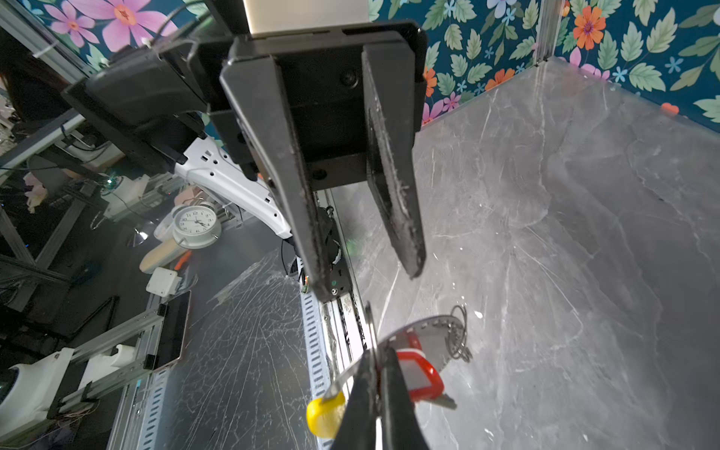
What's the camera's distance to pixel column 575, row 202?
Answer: It's roughly 47.5 cm from the lens.
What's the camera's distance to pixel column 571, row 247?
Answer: It's roughly 43.7 cm from the lens.
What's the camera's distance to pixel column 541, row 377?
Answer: It's roughly 35.9 cm from the lens.
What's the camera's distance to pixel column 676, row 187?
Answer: It's roughly 43.3 cm from the lens.
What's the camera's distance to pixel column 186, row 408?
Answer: It's roughly 50.1 cm from the lens.
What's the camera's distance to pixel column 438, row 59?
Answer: It's roughly 69.3 cm from the lens.
